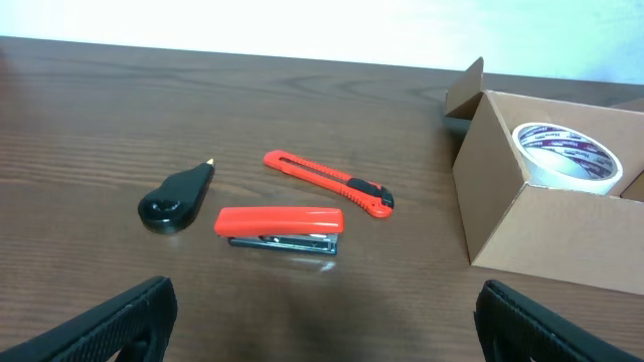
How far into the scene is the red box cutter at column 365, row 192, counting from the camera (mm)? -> 320
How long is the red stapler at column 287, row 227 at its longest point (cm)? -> 10.0
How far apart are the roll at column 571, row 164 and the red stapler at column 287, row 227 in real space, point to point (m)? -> 0.254
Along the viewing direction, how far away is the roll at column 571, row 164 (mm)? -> 286
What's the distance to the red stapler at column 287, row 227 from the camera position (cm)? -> 25.5
